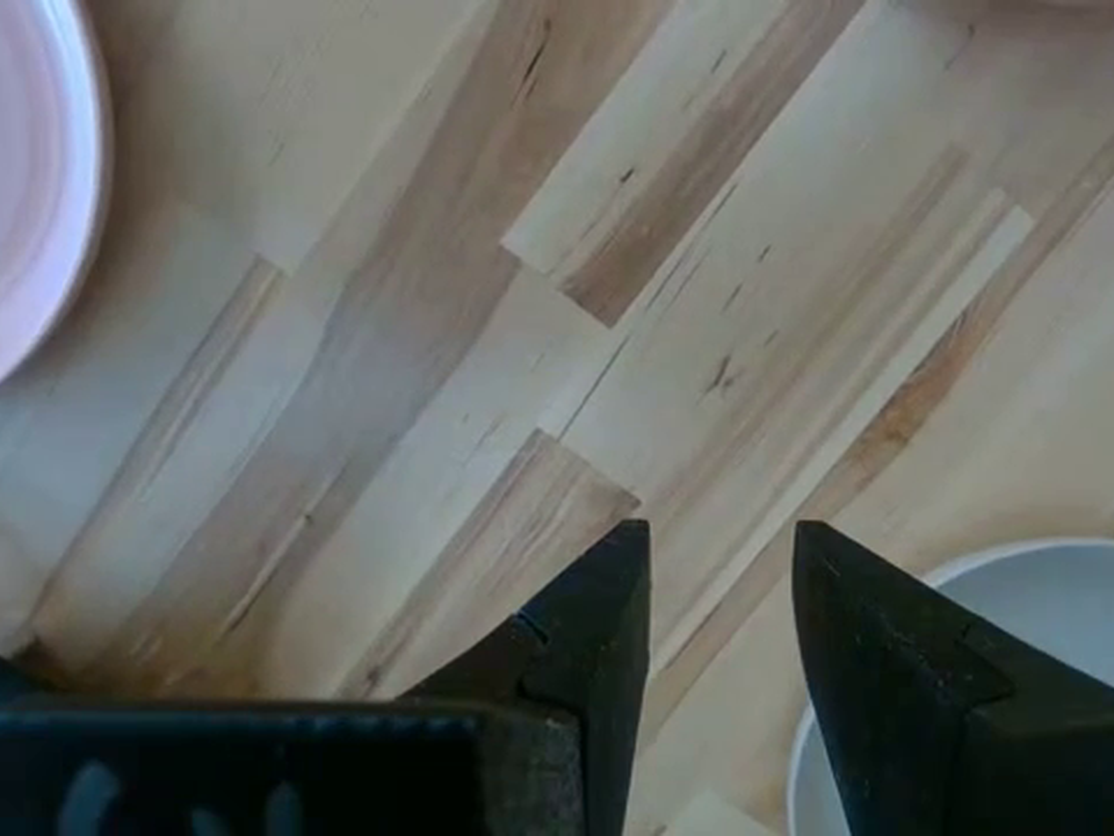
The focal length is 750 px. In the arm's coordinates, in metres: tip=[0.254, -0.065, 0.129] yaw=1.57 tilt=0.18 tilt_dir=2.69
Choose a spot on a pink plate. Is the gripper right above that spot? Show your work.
Pink plate: at (10, 82)
Spot straight below the gripper: (660, 403)
Offset right in the image ~ -0.187 m
Offset up in the image ~ 0.098 m
Image right, in the arm's axes = (cos(yaw), sin(yaw)) = (cos(1.57), sin(1.57)) = (0.001, 1.000)
Image up, in the arm's axes = (-sin(yaw), cos(yaw)) = (-1.000, 0.001)
Move = offset right * image right + offset up * image up = -0.187 * (0.001, 1.000) + 0.098 * (-1.000, 0.001) = (-0.098, -0.187) m
New position = tip + move = (0.254, -0.065) + (-0.098, -0.187) = (0.156, -0.252) m
Distance to move = sqrt((-0.098)**2 + (-0.187)**2) = 0.211 m
Lined up (within 0.02 m)? 0.211 >= 0.02, so no
